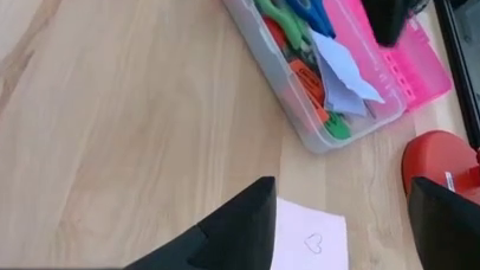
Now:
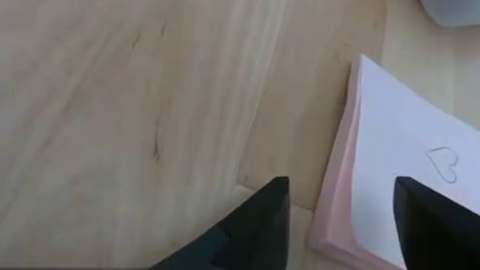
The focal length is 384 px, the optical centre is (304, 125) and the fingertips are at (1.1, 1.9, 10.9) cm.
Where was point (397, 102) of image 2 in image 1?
[288, 215]
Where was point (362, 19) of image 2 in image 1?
[267, 166]
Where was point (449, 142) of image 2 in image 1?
[317, 229]
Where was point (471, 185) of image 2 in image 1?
[329, 251]
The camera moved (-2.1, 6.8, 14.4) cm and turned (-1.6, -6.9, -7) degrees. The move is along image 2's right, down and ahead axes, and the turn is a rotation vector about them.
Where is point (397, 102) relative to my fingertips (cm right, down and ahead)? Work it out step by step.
Match in image 1: (288, 215)
Lens distortion: small
With the camera's turn undone = (288, 215) rotated by (1.6, 6.9, 7) degrees = (324, 204)
Parallax in y = 204 - 102 = 102 px
Pixels from centre = 204 - 125 = 79 px
Depth = (focal length · move down - pixels from centre · move ahead) / parallax = (384 · 6.8 - 79 · 14.4) / 102 = (2611.2 - 1137.6) / 102 = 1473.6 / 102 = 14.4 cm
Right of the camera = (x - centre x) · depth / focal length = (397 - 304) · 14.4 / 384 = 3.5 cm
Down from the camera = (y - centre y) · depth / focal length = (102 - 125) · 14.4 / 384 = -0.9 cm
From the fingertips = (right, down, depth) - fingertips = (3.5, -0.9, 14.4) - (1.1, 1.9, 10.9) = (2.4, -2.8, 3.5) cm
Would the fingertips close on that exact spot? no
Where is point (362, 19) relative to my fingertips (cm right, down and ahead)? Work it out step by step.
Match in image 1: (267, 166)
Lens distortion: small
With the camera's turn undone = (267, 166) rotated by (1.6, 6.9, 7) degrees = (309, 153)
Parallax in y = 153 - 19 = 134 px
Pixels from centre = 153 - 125 = 28 px
Depth = (focal length · move down - pixels from centre · move ahead) / parallax = (384 · 6.8 - 28 · 14.4) / 134 = (2611.2 - 403.2) / 134 = 2208 / 134 = 16.5 cm
Right of the camera = (x - centre x) · depth / focal length = (362 - 304) · 16.5 / 384 = 2.5 cm
Down from the camera = (y - centre y) · depth / focal length = (19 - 125) · 16.5 / 384 = -4.6 cm
From the fingertips = (right, down, depth) - fingertips = (2.5, -4.6, 16.5) - (1.1, 1.9, 10.9) = (1.4, -6.5, 5.6) cm
Would the fingertips close on that exact spot? no
